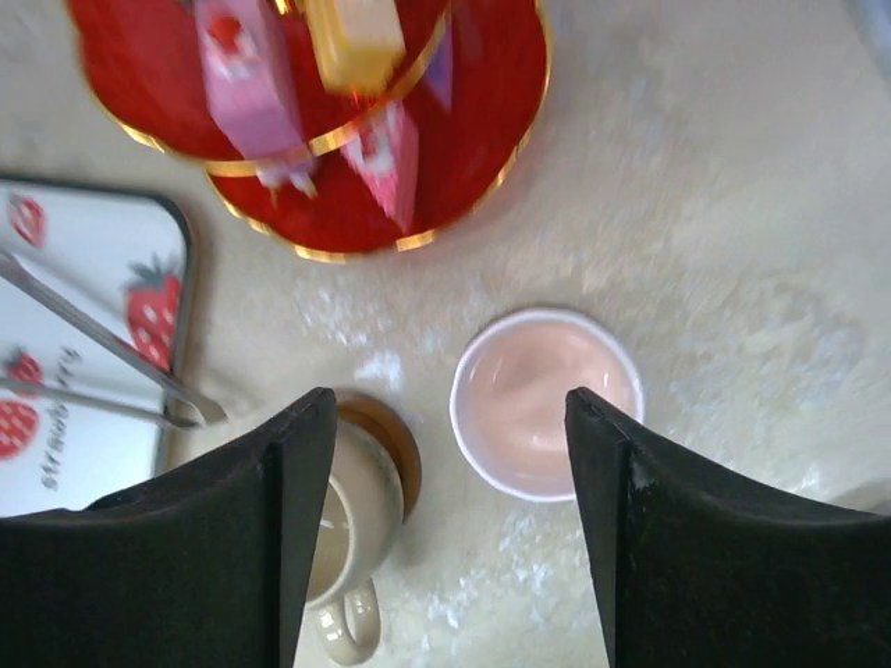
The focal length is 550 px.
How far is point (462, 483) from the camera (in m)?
0.36
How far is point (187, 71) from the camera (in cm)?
25.1
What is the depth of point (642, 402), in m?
0.33
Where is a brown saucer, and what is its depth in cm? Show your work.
Location: (359, 409)
Endpoints: (355, 391), (418, 494)
Apparent size = √((418 − 355)² + (494 − 391)²) = 121 px
Real size ≈ 8.0 cm
Distance = focal length × real size ÷ apparent size = 550 × 8.0 ÷ 121 = 36.4 cm
